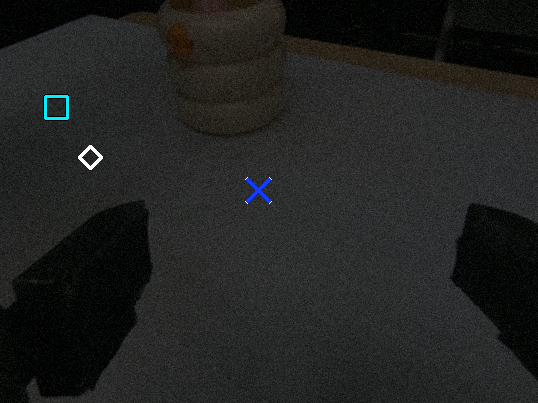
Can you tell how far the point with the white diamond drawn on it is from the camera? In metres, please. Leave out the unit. 0.305
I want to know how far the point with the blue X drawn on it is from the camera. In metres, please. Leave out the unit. 0.266
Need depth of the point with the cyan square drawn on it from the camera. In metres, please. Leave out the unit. 0.371
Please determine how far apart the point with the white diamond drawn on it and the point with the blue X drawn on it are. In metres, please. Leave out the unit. 0.151
